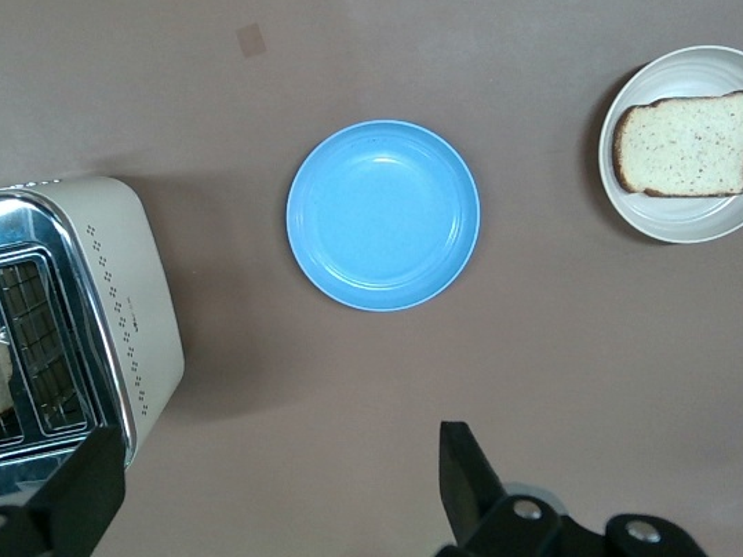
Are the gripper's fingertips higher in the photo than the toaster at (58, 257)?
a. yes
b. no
b.
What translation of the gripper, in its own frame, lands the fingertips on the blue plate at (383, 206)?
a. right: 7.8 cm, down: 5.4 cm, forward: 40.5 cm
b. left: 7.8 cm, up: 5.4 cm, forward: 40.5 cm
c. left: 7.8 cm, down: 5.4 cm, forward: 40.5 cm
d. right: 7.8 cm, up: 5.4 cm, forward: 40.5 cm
d.
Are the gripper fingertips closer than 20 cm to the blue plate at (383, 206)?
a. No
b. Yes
a.
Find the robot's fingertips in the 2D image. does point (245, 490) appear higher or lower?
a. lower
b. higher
a.
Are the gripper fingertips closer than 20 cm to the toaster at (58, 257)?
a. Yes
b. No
b.
